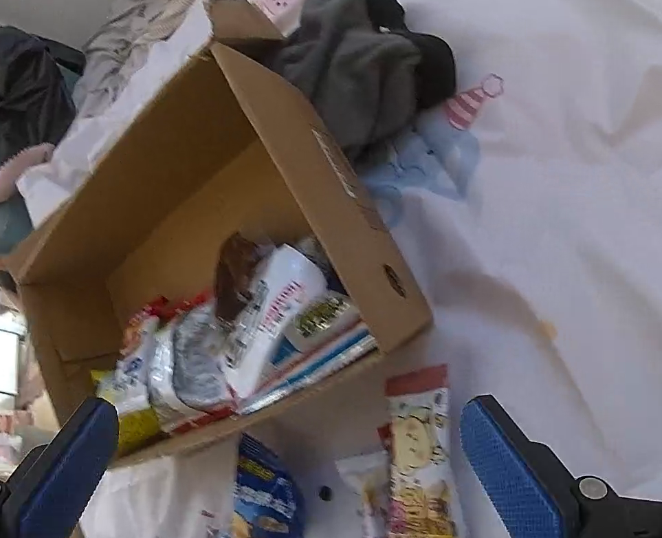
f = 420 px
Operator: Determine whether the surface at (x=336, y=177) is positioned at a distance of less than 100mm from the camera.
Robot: No
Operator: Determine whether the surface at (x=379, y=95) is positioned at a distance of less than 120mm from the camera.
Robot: No
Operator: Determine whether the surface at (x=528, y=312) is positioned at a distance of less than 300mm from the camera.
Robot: Yes
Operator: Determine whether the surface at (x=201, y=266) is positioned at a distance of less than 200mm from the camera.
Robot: No
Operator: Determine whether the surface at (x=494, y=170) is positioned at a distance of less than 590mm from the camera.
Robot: Yes
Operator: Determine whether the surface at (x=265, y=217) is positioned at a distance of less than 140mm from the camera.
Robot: No
